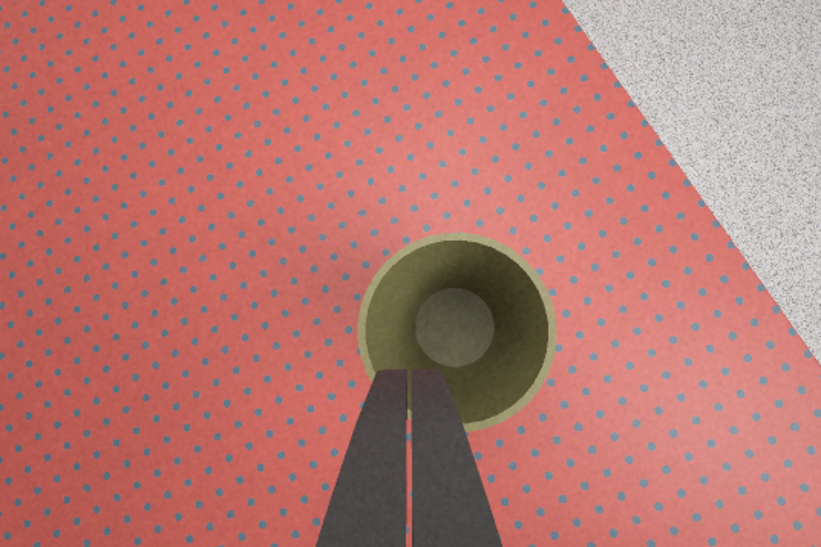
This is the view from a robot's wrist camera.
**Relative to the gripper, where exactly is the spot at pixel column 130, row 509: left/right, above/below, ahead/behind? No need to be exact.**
17 cm left, 18 cm down and 11 cm forward.

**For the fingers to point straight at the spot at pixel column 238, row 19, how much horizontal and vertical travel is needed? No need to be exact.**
11 cm left and 9 cm up should do it.

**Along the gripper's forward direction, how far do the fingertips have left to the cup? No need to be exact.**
Roughly 15 cm.

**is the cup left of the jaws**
No

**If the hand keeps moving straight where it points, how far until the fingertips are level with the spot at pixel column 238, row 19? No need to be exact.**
27 cm from the fingertips.

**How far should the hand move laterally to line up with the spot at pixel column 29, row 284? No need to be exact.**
Something like 25 cm left.

